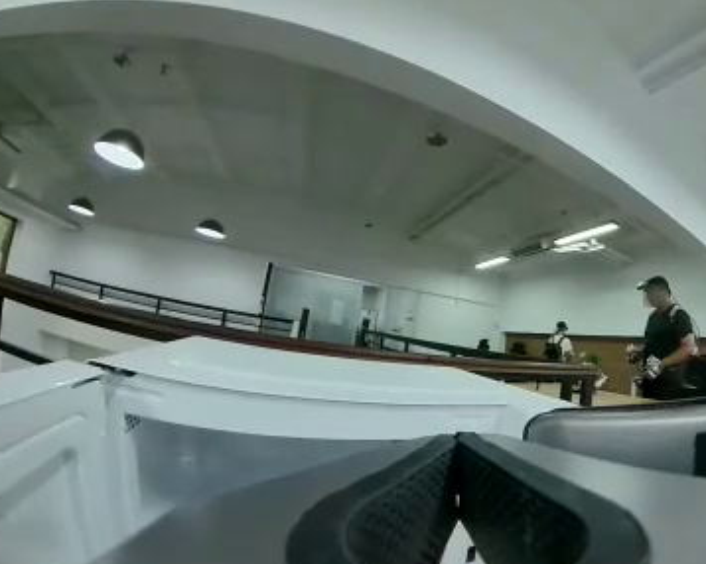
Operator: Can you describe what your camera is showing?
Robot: My dark gripper fingers are in front of a white, box-like appliance in a large white-walled room with railings, lamps overhead and people in the background on the right.
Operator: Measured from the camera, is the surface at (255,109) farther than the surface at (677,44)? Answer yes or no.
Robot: Yes
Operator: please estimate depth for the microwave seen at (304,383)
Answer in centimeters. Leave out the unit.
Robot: 25
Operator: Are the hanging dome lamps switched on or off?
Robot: Switched on
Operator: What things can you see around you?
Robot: White appliance, gripper fingers, railings, ceiling lights, people
